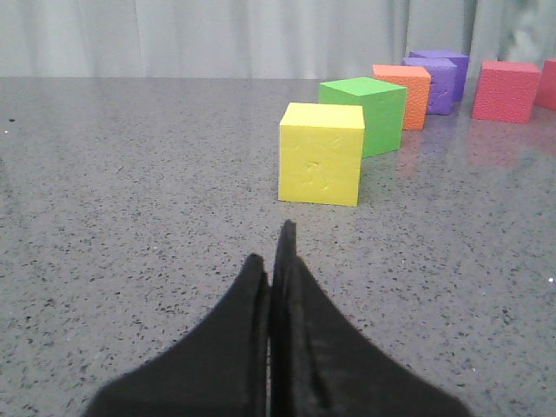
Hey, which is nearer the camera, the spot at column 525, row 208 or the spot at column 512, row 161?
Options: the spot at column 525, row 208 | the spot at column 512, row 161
the spot at column 525, row 208
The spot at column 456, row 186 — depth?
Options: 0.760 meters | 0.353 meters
0.353 meters
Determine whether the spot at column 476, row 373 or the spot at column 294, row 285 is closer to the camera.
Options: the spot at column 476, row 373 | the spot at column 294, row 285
the spot at column 294, row 285
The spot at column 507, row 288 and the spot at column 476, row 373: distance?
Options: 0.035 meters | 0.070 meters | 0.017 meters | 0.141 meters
0.070 meters
